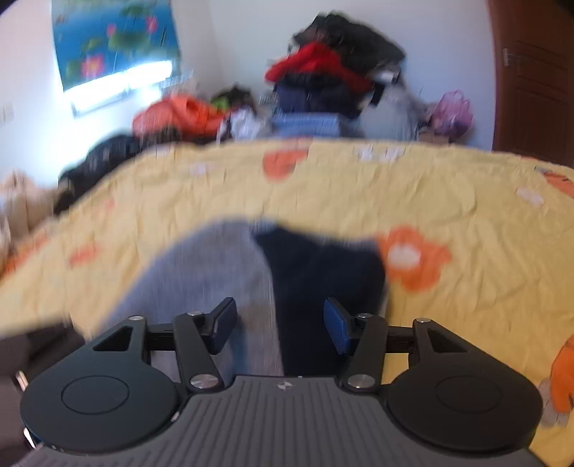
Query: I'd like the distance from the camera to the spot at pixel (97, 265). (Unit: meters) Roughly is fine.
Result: 0.3
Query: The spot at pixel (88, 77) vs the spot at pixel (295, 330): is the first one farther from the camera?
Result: Yes
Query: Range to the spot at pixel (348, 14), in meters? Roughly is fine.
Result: 1.6
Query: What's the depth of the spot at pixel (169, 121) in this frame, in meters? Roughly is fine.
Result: 0.9
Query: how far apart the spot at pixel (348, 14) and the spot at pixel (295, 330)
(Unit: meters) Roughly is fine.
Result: 2.4
